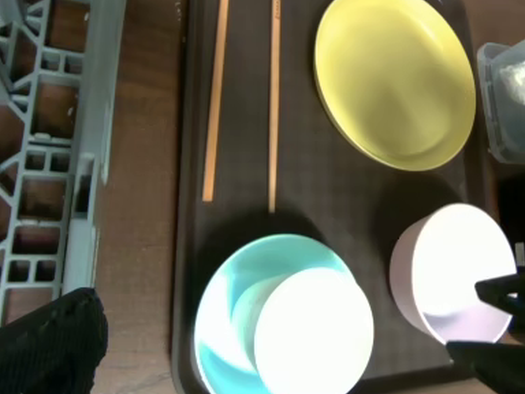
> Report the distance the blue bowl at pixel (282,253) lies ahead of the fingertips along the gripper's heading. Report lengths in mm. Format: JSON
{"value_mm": 173}
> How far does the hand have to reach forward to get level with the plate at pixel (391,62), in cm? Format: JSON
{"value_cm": 36.4}
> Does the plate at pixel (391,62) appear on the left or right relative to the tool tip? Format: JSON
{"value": "right"}
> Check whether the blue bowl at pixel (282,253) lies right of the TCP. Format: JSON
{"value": false}
